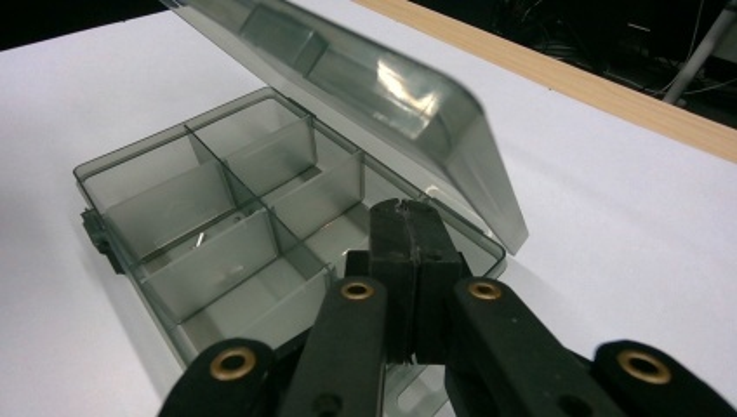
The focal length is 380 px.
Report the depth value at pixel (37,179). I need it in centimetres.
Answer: About 26.2cm.
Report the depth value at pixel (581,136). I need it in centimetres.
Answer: About 29.3cm.
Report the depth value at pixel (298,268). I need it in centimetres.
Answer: About 20.4cm.
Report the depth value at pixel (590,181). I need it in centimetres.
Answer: About 25.9cm.
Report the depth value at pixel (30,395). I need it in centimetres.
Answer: About 16.8cm.
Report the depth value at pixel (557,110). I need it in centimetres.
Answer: About 31.8cm.
